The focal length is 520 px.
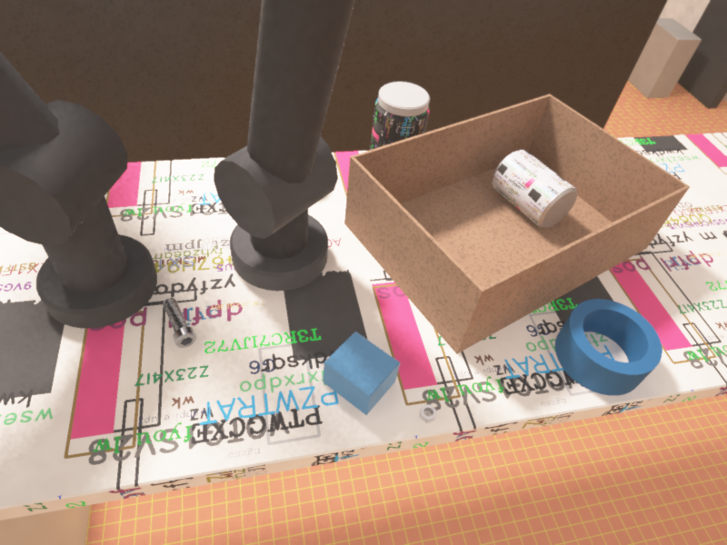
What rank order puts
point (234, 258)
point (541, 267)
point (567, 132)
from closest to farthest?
point (541, 267) → point (234, 258) → point (567, 132)

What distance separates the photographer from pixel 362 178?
0.674m

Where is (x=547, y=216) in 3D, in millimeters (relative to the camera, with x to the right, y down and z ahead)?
(269, -82, 764)

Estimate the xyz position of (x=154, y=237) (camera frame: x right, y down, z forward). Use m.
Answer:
(-0.288, -0.048, 0.717)

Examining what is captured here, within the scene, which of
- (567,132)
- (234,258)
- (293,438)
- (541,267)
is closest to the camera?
(293,438)

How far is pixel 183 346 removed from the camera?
601 millimetres

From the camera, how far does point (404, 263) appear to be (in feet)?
2.168

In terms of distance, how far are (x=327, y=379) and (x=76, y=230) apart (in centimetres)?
30.4

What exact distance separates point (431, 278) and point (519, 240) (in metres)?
0.224

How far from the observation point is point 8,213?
19.43 inches

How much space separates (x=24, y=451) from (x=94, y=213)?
24.4cm

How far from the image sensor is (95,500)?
0.507m

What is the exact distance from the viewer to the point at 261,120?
511 millimetres

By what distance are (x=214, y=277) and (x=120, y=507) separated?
0.850 m

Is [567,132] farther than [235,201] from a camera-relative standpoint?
Yes

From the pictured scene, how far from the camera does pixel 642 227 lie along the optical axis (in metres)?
0.707

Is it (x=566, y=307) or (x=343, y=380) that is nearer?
(x=343, y=380)

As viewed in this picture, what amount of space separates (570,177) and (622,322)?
30.6cm

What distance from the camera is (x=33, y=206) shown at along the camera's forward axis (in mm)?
479

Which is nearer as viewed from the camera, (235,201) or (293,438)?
(293,438)

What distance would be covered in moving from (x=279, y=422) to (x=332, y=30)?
386mm

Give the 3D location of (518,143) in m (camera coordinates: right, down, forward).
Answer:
(0.261, -0.217, 0.881)

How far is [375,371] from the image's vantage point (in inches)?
21.90
